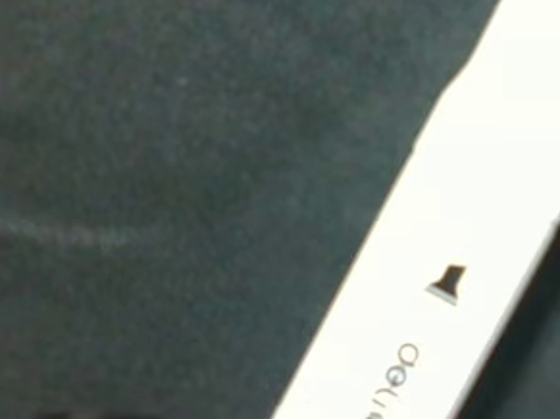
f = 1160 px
1. How far into the scene is pixel <430, 348>, counting from the camera, in cm? Roughly is fine.
11 centimetres
2. How far into the scene is pixel <414, 325>, counting from the camera, in cm? Roughly is fine.
11 centimetres
3. How far into the scene is pixel <489, 206>, counting from the camera, in cm? Roughly is fine.
10 centimetres
4. How far into the scene is pixel <553, 308>, counting from the camera, in cm? Roughly is fine.
12 centimetres
5. How far into the scene is pixel <162, 262>, counting from the camera, in cm? Roughly is fine.
13 centimetres
6. How far into the scene is pixel <166, 95>, counting from the camera, in cm? Roughly is fine.
12 centimetres
7. From the camera, how far is pixel <362, 346>, in cm? Roughly is fine.
11 centimetres
8. How far is pixel <162, 262> located from pixel <489, 206>, in cm? Roughly is fine.
4 centimetres
